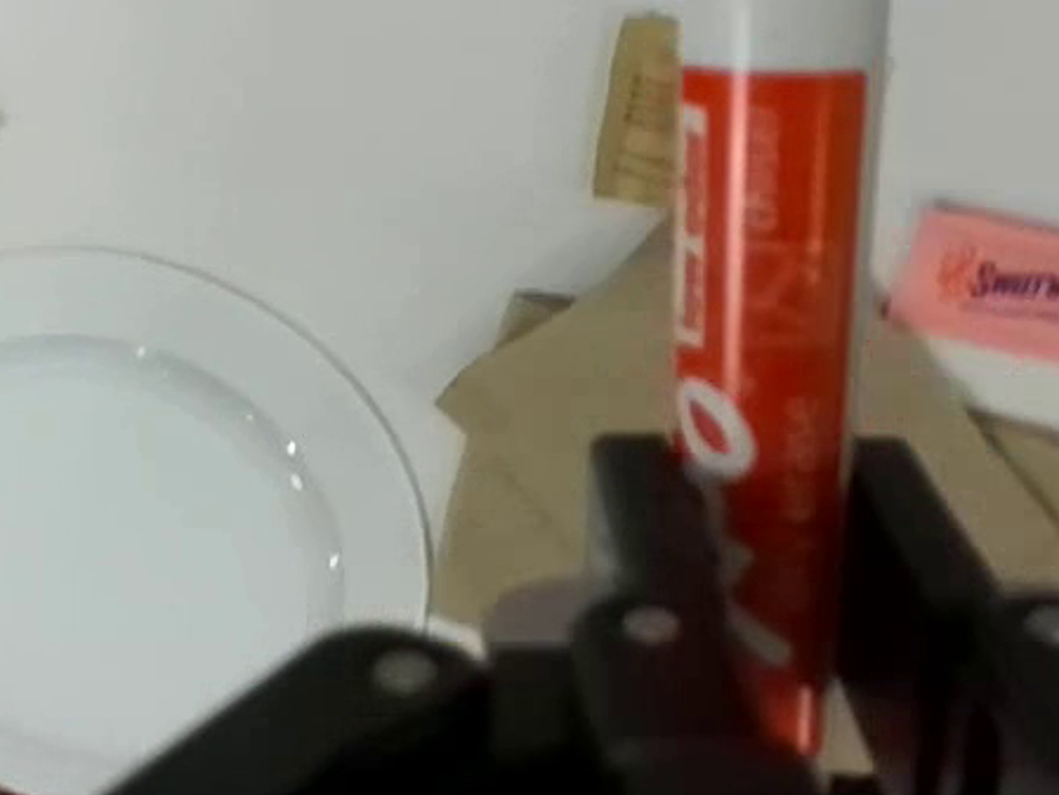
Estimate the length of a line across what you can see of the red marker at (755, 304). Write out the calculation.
Physical size ~ 1.6 cm
Edge pixels: (672, 298), (858, 313)
Size in the image = sqrt((858 - 672)**2 + (313 - 298)**2) = 187 px
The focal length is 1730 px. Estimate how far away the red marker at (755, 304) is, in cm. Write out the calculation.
Distance = focal length * physical size / size in the image = 1730 * 1.6 / 187 = 14.8 cm
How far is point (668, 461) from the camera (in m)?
0.160
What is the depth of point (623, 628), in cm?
12.8
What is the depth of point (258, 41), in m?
0.436
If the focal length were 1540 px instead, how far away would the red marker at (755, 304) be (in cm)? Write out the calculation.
Distance = focal length * physical size / size in the image = 1540 * 1.6 / 187 = 13.2 cm
